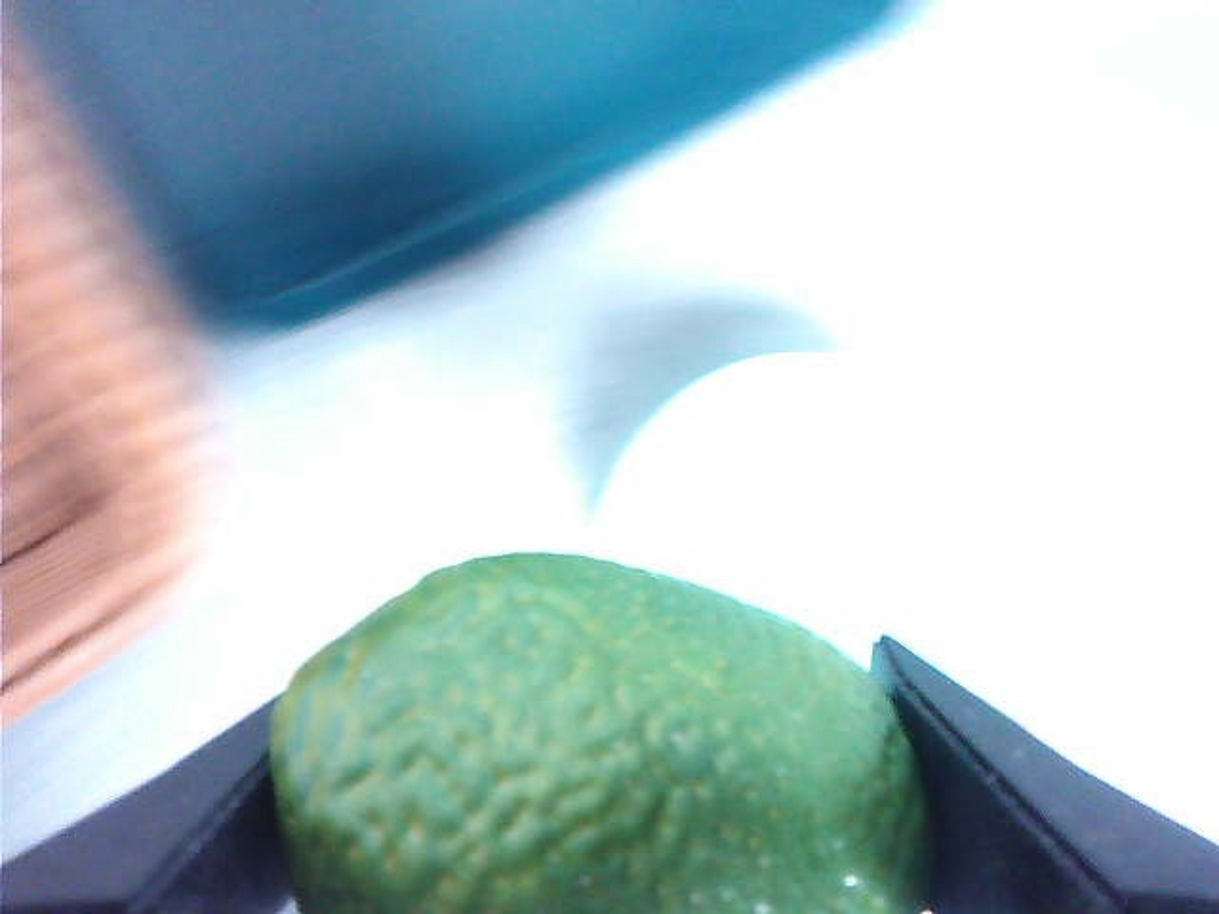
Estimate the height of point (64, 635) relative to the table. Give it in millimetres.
63 millimetres
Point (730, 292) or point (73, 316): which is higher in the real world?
point (73, 316)
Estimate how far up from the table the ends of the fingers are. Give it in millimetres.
169 millimetres
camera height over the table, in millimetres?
287 millimetres
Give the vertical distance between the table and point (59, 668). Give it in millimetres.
62 millimetres
